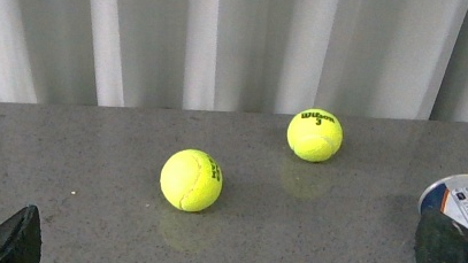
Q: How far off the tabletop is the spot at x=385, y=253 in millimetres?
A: 0 millimeters
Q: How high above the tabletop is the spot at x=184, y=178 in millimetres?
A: 52 millimeters
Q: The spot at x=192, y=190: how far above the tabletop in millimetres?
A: 43 millimeters
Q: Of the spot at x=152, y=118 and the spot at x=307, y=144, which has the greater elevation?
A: The spot at x=307, y=144
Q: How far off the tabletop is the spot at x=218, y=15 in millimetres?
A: 153 millimeters
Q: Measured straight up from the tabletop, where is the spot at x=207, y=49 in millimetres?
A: 99 millimeters
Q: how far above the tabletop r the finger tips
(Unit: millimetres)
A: 269 millimeters
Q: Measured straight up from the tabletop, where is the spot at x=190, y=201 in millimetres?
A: 29 millimeters
